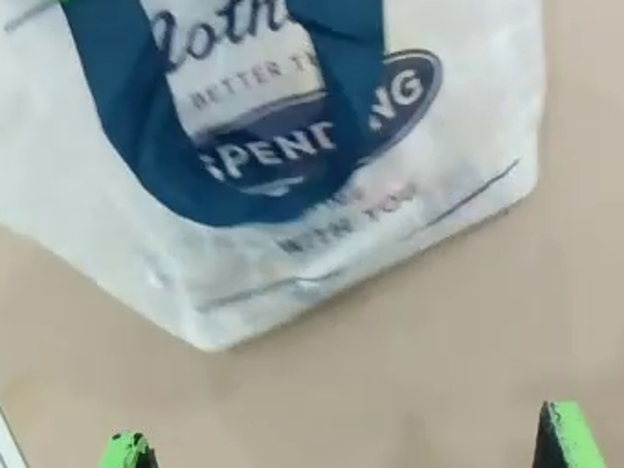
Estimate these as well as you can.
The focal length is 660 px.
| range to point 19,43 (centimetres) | 26.2 |
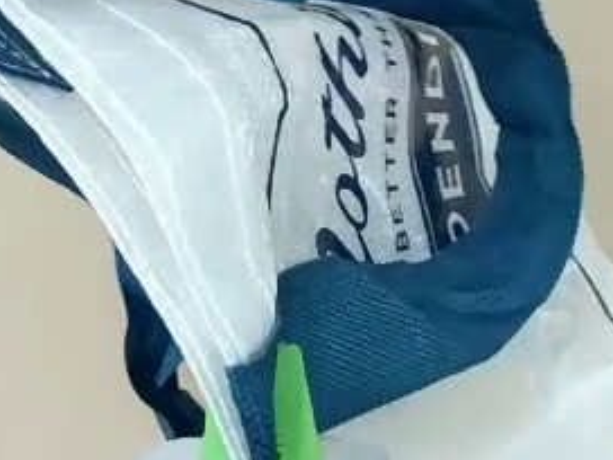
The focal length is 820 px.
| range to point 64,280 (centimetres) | 53.4 |
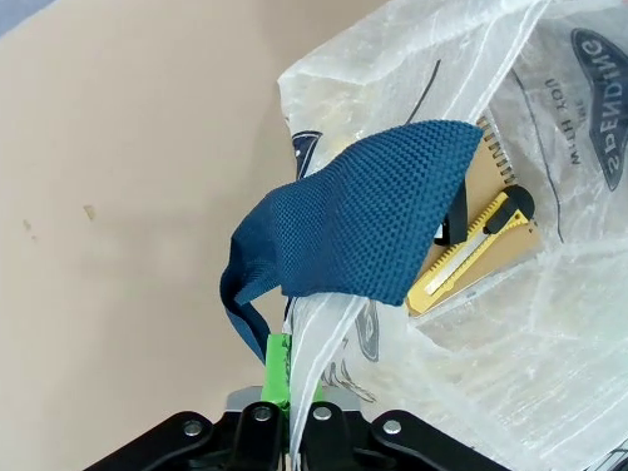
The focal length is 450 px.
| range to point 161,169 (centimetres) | 34.3 |
